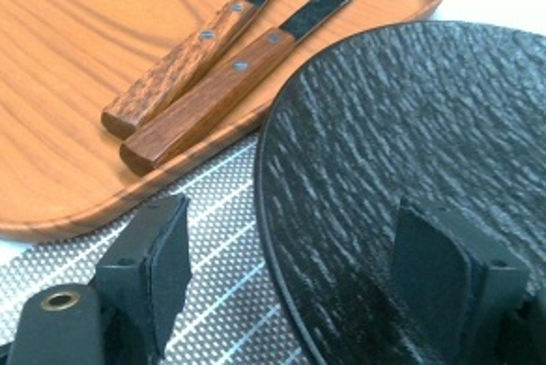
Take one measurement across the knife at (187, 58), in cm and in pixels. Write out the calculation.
Physical span: about 1.5 cm
Endpoints: (178, 47), (201, 74)
Span in the image = sqrt((201 - 178)^2 + (74 - 47)^2) = 35 px
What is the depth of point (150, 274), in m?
0.07
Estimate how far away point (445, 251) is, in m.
0.08
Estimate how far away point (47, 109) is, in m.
0.15
